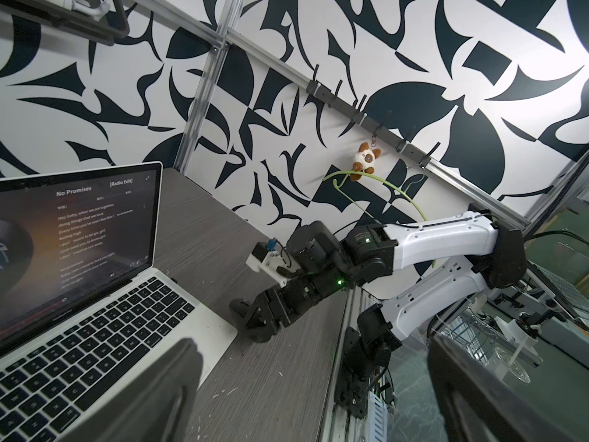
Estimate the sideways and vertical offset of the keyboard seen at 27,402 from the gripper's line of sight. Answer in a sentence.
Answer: The offset is 0.319 m to the left and 0.217 m down.
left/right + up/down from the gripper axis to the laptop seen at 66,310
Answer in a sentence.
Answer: Move the gripper 0.354 m to the left and 0.192 m down.
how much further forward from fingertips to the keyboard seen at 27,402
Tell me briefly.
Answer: Approx. 0.096 m.
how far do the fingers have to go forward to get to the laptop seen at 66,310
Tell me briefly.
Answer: 0.198 m forward.
